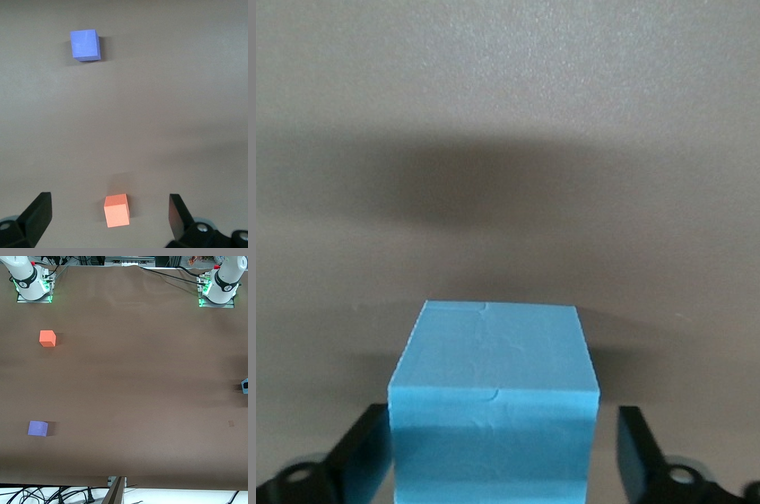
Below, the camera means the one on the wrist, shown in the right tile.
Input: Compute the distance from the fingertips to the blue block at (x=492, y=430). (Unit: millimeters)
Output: 40
